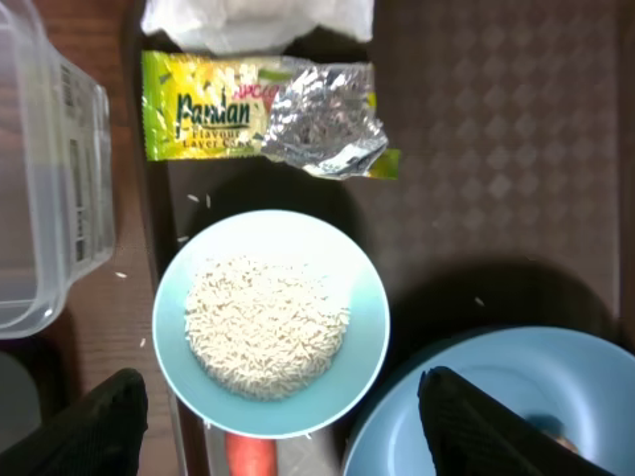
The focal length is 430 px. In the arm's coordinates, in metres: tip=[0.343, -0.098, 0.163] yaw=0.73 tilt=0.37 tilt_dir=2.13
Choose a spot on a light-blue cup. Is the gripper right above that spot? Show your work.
Light-blue cup: pixel (274, 236)
Where the gripper would land: (266, 273)
Error right in the picture ≈ 0.004 m
Error up in the picture ≈ 0.023 m
Picture right, in the arm's axes = (cos(yaw), sin(yaw)) = (cos(0.73), sin(0.73)) = (0.745, 0.667)
Picture up, in the arm's axes = (-sin(yaw), cos(yaw)) = (-0.667, 0.745)
Move = error right · picture right + error up · picture up = 0.004 · (0.745, 0.667) + 0.023 · (-0.667, 0.745) = (-0.012, 0.020) m
New position = tip + move = (0.343, -0.098) + (-0.012, 0.020) = (0.331, -0.078) m
Length of the move = √((-0.012)² + 0.020²) = 0.023 m
Lined up (within 0.02 m)? 0.023 ≥ 0.02, so no
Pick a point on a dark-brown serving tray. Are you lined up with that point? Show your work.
Dark-brown serving tray: pixel (507, 237)
Where the gripper would land: (266, 273)
Error right in the picture ≈ 0.148 m
Error up in the picture ≈ 0.020 m
Picture right, in the arm's axes = (cos(yaw), sin(yaw)) = (cos(0.73), sin(0.73)) = (0.745, 0.667)
Picture up, in the arm's axes = (-sin(yaw), cos(yaw)) = (-0.667, 0.745)
Move = error right · picture right + error up · picture up = 0.148 · (0.745, 0.667) + 0.020 · (-0.667, 0.745) = (0.097, 0.114) m
New position = tip + move = (0.343, -0.098) + (0.097, 0.114) = (0.440, 0.016) m
Length of the move = √(0.097² + 0.114²) = 0.150 m
Lined up (within 0.02 m)? 0.150 ≥ 0.02, so no
